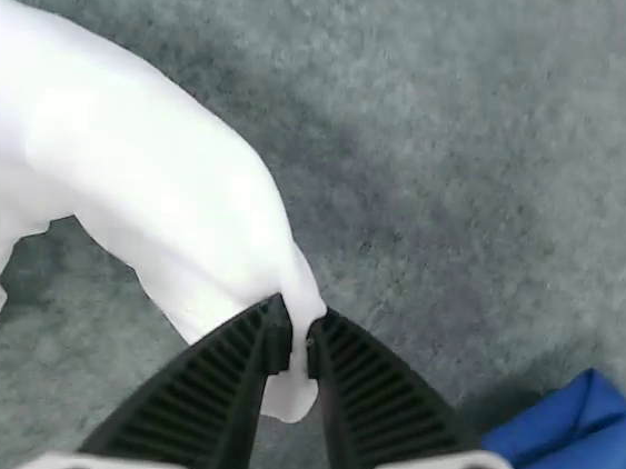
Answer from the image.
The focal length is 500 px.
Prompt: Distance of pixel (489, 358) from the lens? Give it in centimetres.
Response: About 27.9 cm

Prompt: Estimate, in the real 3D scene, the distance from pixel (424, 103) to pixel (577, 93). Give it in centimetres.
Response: About 9.7 cm

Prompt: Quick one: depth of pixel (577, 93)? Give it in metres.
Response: About 0.276 m

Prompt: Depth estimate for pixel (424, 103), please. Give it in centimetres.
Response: About 25.0 cm

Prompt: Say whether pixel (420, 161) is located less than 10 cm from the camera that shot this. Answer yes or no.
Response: No

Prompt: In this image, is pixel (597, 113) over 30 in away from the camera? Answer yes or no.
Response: No

